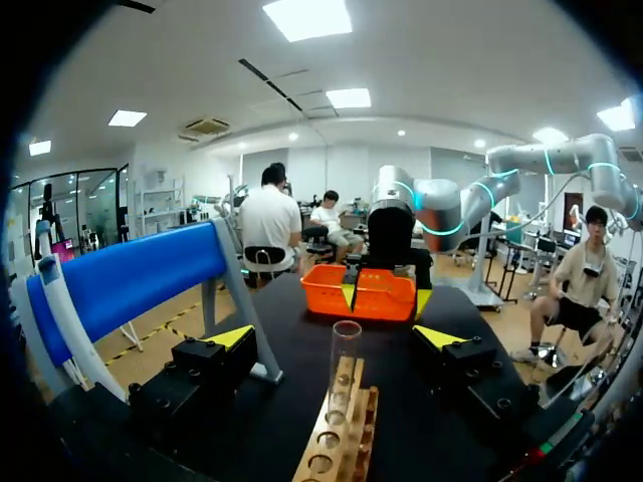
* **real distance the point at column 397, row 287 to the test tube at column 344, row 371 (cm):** 50
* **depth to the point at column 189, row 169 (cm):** 399
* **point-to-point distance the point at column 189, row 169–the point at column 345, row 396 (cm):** 556
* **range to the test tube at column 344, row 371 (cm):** 15
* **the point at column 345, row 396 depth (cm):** 16
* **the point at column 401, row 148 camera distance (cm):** 464
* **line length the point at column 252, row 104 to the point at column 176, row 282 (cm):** 350
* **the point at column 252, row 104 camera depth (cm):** 257
